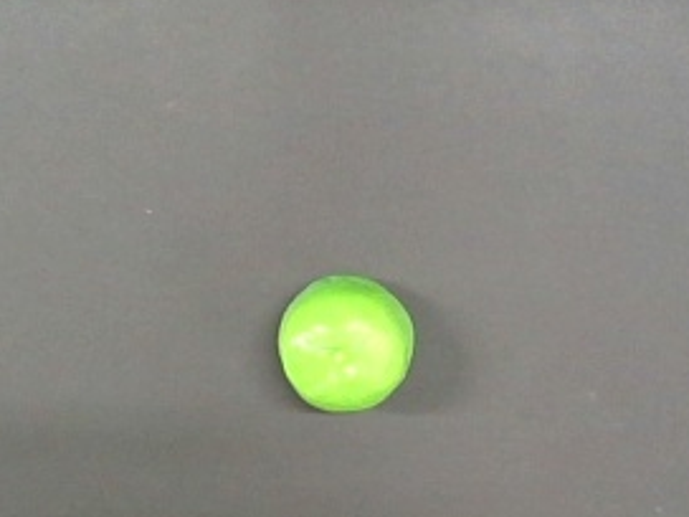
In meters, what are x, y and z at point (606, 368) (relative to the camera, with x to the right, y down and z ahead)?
(0.161, 0.068, 0.590)

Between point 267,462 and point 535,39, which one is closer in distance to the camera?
point 535,39

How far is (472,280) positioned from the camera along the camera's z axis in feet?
1.94

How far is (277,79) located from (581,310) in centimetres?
22.7

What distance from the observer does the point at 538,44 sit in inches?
22.57

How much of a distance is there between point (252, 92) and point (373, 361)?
0.18 metres

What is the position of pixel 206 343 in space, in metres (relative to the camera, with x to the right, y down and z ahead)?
(-0.084, 0.053, 0.610)

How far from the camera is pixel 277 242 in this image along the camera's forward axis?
60.0 centimetres

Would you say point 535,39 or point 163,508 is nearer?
point 535,39

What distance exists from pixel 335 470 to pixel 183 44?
0.895 feet

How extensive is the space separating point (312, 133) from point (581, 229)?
0.17 metres

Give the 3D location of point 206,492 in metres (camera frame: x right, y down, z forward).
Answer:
(-0.087, 0.149, 0.621)

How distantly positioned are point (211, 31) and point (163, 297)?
16.1 cm

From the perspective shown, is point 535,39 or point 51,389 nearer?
point 535,39

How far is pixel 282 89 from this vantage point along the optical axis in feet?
1.93

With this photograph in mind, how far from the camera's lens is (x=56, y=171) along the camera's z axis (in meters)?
0.61

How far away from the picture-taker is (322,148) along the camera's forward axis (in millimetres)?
591

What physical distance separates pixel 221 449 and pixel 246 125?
0.20 m

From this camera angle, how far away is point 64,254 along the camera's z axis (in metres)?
0.61

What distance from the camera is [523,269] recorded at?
588mm

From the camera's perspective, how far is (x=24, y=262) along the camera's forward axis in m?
0.61
